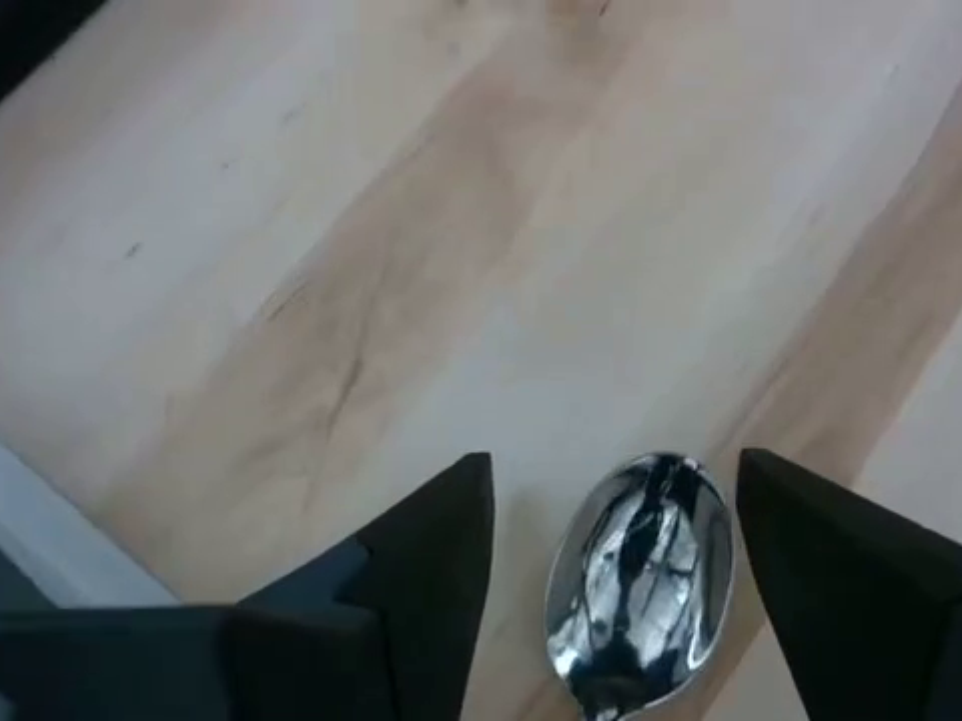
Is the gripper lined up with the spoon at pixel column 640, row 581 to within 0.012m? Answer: No.
